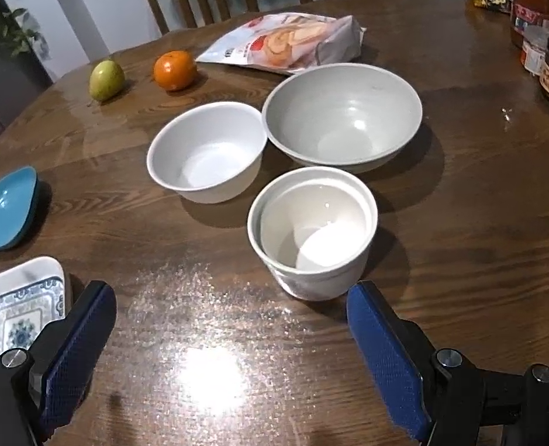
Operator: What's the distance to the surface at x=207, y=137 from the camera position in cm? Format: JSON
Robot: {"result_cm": 35.5}
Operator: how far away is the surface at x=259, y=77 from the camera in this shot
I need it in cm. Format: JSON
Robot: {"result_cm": 44.0}
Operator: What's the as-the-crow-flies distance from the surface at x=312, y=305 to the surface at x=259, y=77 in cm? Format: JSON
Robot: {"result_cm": 31.2}
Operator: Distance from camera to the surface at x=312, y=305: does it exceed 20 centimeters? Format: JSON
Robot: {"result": true}
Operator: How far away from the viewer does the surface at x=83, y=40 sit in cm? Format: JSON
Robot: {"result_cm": 116.4}
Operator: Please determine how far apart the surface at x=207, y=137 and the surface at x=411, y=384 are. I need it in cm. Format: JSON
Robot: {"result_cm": 32.2}
